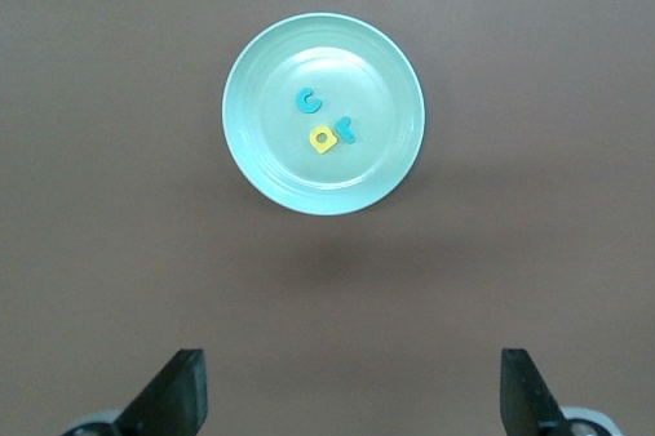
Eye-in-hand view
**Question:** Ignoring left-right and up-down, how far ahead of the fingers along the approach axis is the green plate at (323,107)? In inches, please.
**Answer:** 13.8

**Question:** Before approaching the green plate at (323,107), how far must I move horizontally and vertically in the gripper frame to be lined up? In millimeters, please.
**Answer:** 54 to the left, 96 up

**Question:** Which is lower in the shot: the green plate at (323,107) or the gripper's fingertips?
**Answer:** the gripper's fingertips

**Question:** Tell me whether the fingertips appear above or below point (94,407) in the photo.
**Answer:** above

